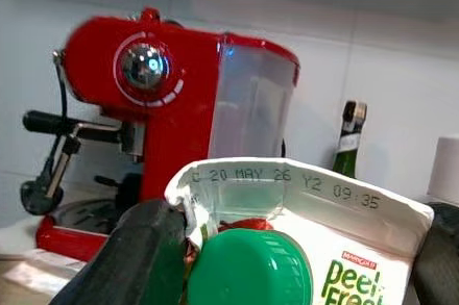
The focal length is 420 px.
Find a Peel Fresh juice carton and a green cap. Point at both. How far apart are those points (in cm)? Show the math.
Peel Fresh juice carton: pixel (348, 282), depth ~ 9.2 cm
Green cap: pixel (248, 290), depth ~ 8.2 cm
Difference across the image ~ 2.1 cm
Depth difference = 9.2 - 8.2 = 1.0 cm
Distance = sqrt(difference across the image**2 + depth difference**2) = sqrt(2.1**2 + 1.0**2) = 2.3 cm
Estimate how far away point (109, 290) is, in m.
0.06
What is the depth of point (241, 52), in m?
0.42
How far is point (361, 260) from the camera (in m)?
0.09
